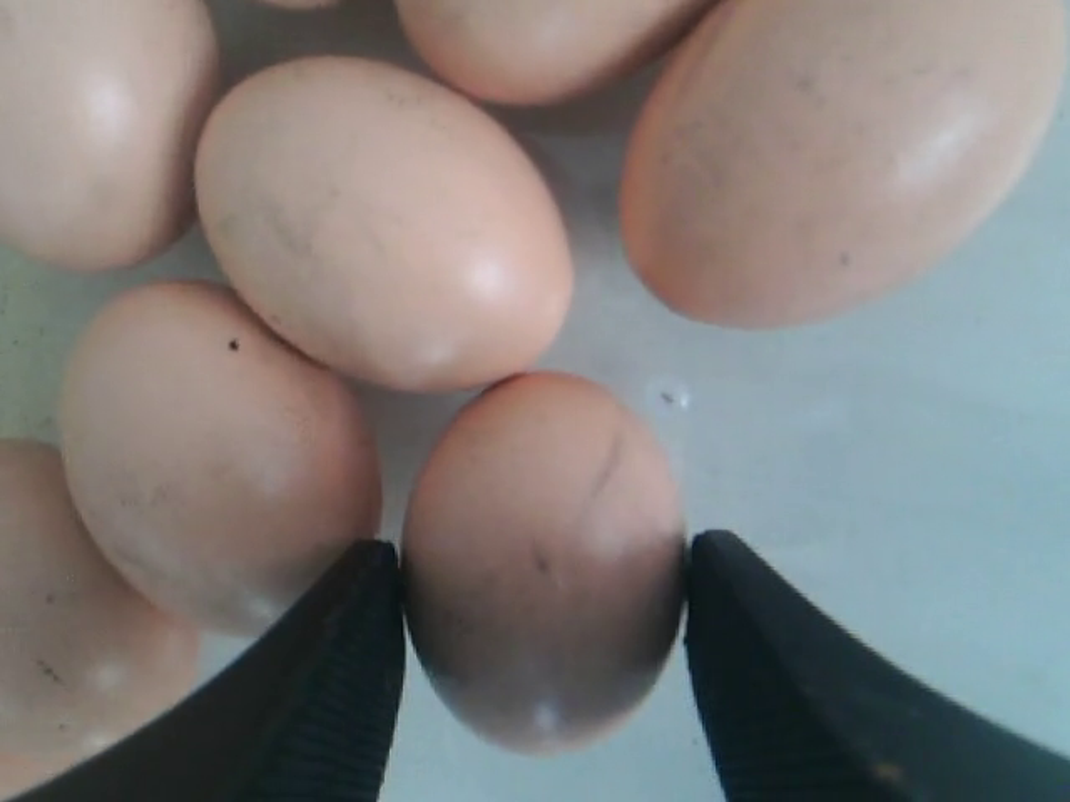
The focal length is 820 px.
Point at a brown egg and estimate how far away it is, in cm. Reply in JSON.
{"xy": [544, 542], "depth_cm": 10.4}
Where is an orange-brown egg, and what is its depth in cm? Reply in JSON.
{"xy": [94, 660], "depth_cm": 13.2}
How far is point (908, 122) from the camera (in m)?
0.093
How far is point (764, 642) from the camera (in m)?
0.087
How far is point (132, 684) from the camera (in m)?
0.136
